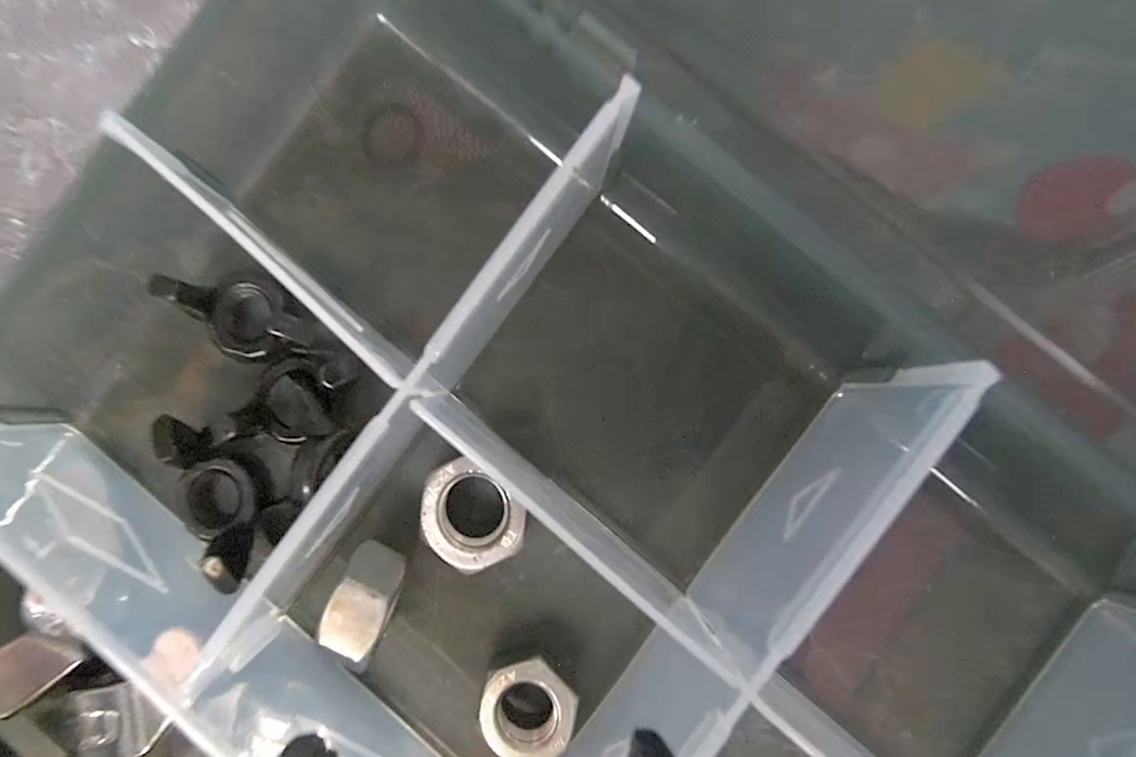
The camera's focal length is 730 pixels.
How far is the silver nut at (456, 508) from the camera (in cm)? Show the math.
Physical size: about 2.5 cm
Edges: (427, 481), (509, 557)
Apparent size = sqrt((509 - 427)^2 + (557 - 481)^2) = 112 px
Distance = focal length * physical size / apparent size = 730 * 2.5 / 112 = 16.3 cm
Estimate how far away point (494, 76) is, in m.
0.172
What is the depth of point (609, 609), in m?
0.174
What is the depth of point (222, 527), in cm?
17.5
